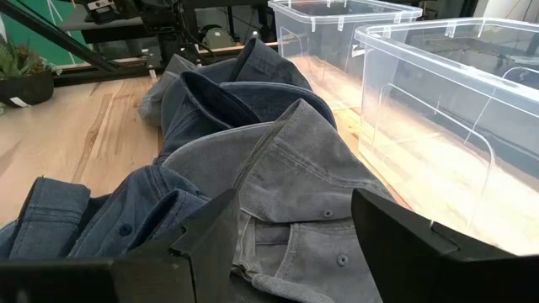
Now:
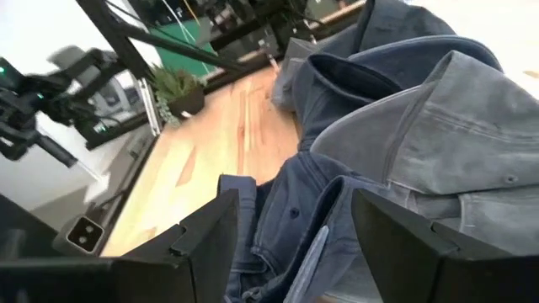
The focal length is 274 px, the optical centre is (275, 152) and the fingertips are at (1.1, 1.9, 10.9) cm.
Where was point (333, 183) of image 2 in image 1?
[168, 196]
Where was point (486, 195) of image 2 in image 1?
[309, 226]
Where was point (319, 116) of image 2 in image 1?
[183, 134]
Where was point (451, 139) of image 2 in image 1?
[291, 173]
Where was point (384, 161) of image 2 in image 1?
[233, 185]
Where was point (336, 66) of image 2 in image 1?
[208, 89]
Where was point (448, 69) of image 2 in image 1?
[295, 113]
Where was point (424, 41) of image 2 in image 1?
[285, 87]
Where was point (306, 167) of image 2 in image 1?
[151, 181]
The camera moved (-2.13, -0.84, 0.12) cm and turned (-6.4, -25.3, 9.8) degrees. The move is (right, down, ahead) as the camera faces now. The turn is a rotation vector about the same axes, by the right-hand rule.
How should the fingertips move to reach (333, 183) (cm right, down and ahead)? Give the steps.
Same point in image 1: (168, 196)
Lens distortion: small
Without the rotation = (168, 196) rotated by (6.4, 25.3, -9.8) degrees = (300, 169)
Disparity in x = 300 − 333 = -33 px
Pixels from centre = 300 − 275 = 25 px
Depth = (focal length × move right − pixels from centre × move ahead) ÷ disparity = (274 × (-2.13) − 25 × 0.12) ÷ (-33) = (-583.62 − 3) ÷ (-33) = -586.62 ÷ (-33) = 17.8 cm
Right of the camera = (x − centre x) × depth ÷ focal length = (333 − 275) × 17.8 ÷ 274 = 3.8 cm
Down from the camera = (y − centre y) × depth ÷ focal length = (183 − 152) × 17.8 ÷ 274 = 2.0 cm
Offset = (right, down, depth) − fingertips = (3.8, 2.0, 17.8) − (1.1, 1.9, 10.9) = (2.7, 0.1, 6.9) cm
Between the fingers? no
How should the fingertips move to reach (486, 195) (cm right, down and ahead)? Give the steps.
Same point in image 1: (309, 226)
Lens distortion: small, but there's too little parallax to triangulate reliably
Depth ≈ 20.4 cm
Right of the camera ≈ 16.0 cm
Down from the camera ≈ 3.3 cm
Offset = (right, down, depth) − fingertips = (16.0, 3.3, 20.4) − (1.1, 1.9, 10.9) = (14.9, 1.4, 9.5) cm
Between the fingers? no
